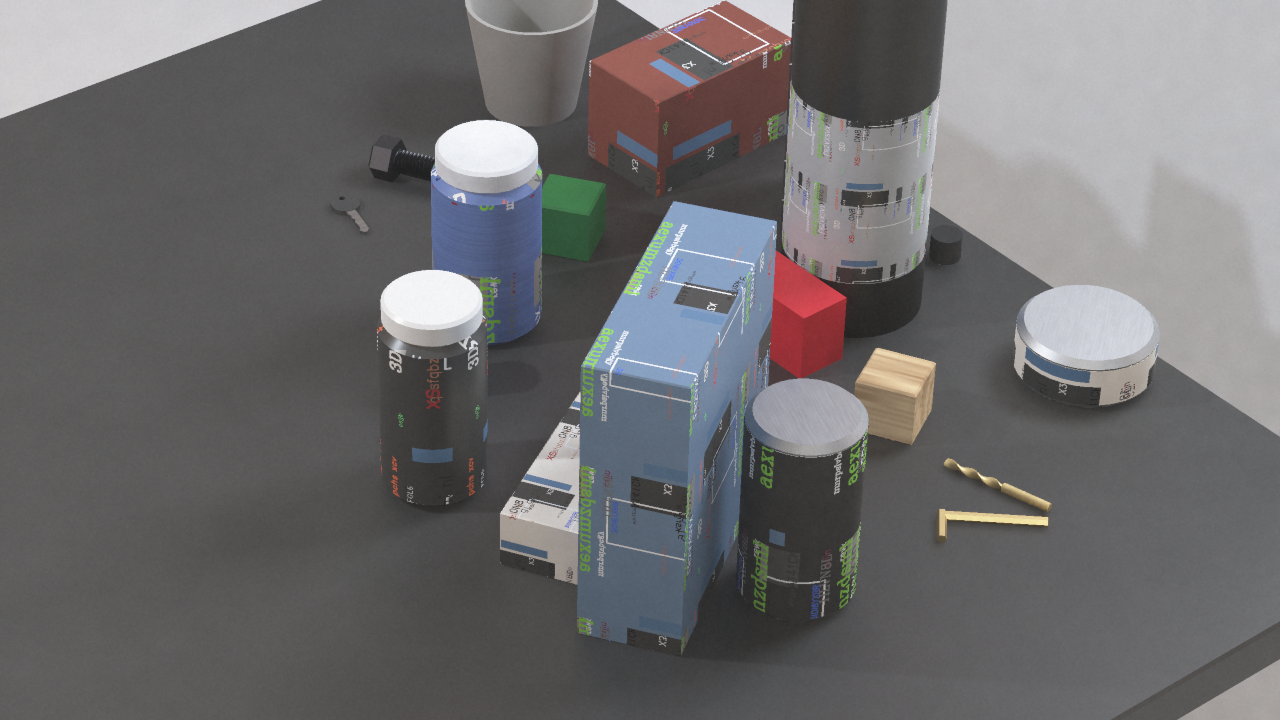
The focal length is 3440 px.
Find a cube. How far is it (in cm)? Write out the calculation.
Pixel: (896, 394)
Endpoints: (882, 437), (903, 355)
Size in pixels = sqrt((903 - 882)**2 + (437 - 355)**2) = 85 px
Actual size ~ 5.0 cm
Distance = focal length * actual size / size in pixels = 3440 * 5.0 / 85 = 202.4 cm
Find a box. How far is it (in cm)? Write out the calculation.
Pixel: (688, 97)
Endpoints: (659, 29), (721, 165)
Size in pixels = sqrt((721 - 659)**2 + (165 - 29)**2) = 149 px
Actual size ~ 9.7 cm
Distance = focal length * actual size / size in pixels = 3440 * 9.7 / 149 = 223.9 cm
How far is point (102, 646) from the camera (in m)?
1.848
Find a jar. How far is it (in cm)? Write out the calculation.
Pixel: (433, 388)
Endpoints: (431, 270), (434, 506)
Size in pixels = sqrt((434 - 431)**2 + (506 - 270)**2) = 236 px
Actual size ~ 13.6 cm
Distance = focal length * actual size / size in pixels = 3440 * 13.6 / 236 = 198.2 cm
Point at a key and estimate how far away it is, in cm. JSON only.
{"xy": [350, 210], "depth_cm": 218.3}
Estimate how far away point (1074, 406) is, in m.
2.039
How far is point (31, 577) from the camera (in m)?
1.892
